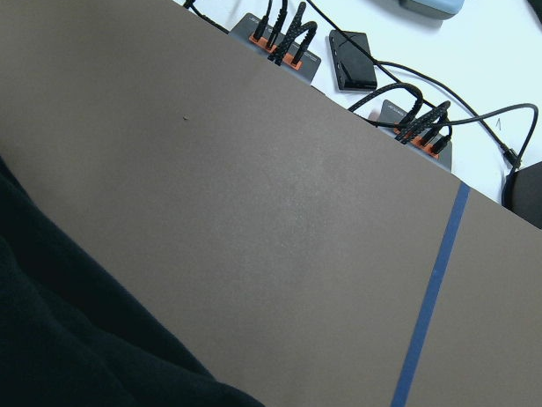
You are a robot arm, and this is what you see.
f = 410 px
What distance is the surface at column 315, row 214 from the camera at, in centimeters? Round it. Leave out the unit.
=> 29
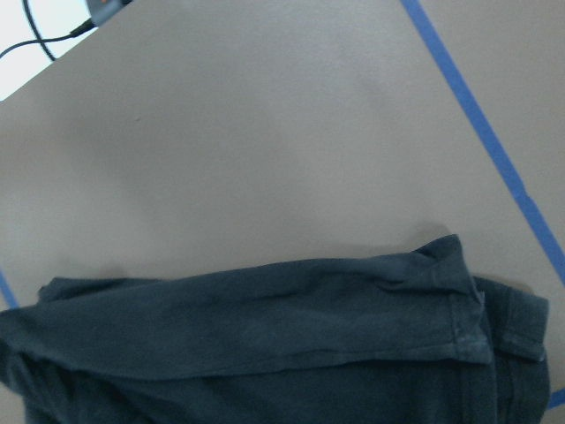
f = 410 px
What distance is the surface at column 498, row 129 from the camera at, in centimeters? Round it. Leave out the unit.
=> 29
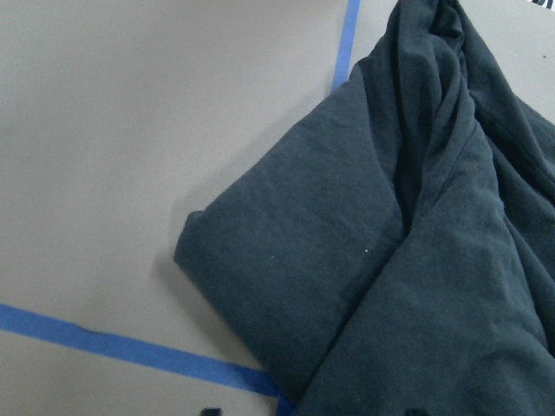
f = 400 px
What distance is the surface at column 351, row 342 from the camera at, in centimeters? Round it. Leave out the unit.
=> 17
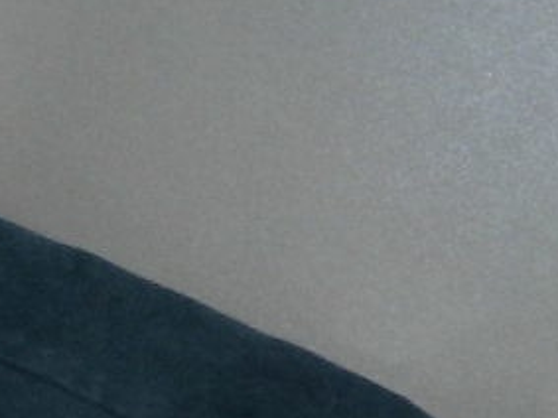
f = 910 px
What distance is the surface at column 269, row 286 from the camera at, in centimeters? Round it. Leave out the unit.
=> 19
